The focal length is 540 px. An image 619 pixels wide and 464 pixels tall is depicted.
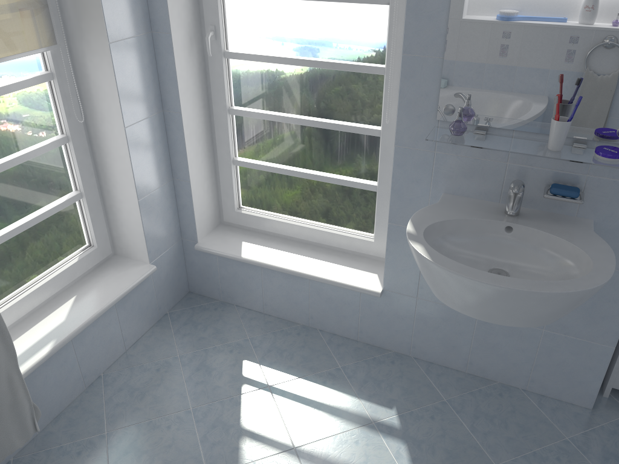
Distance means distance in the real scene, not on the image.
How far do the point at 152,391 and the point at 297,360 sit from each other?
640 millimetres

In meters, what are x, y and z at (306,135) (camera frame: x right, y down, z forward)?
(-0.01, -0.43, 2.38)

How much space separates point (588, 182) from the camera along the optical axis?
5.85 ft

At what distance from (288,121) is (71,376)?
1.41m

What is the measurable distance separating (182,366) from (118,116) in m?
1.12

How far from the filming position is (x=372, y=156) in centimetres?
230

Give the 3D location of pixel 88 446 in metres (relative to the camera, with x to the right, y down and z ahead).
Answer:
(-0.84, 0.82, 2.05)

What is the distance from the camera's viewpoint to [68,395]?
2205mm

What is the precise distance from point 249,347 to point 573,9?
1.85m

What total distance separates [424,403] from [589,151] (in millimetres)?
1178

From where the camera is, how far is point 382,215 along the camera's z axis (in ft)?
7.86

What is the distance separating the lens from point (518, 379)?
227 cm

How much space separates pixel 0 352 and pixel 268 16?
62.8 inches

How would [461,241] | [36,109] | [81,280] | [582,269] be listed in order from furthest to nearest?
1. [81,280]
2. [36,109]
3. [461,241]
4. [582,269]

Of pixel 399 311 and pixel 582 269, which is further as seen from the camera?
pixel 399 311

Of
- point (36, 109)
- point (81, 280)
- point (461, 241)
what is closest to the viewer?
point (461, 241)

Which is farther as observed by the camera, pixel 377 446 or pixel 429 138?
pixel 377 446

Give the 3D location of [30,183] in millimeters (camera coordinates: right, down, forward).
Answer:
(-1077, -188, 2069)

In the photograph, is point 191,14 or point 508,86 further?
point 191,14

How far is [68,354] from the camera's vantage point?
2.16 m

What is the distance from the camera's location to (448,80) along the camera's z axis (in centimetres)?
181

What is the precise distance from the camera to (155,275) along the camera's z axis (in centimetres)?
258

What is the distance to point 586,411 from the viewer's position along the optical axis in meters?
2.18
